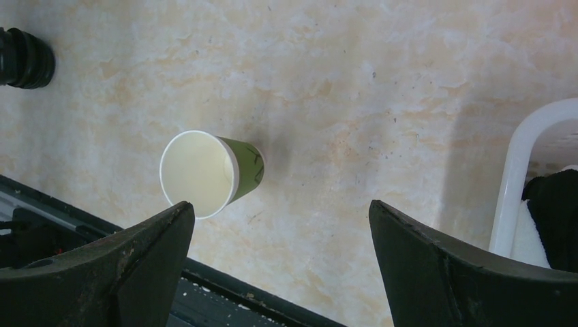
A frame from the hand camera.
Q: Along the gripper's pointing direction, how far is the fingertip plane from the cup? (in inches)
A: 6.2 in along the approach axis.
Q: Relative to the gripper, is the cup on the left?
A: Yes.
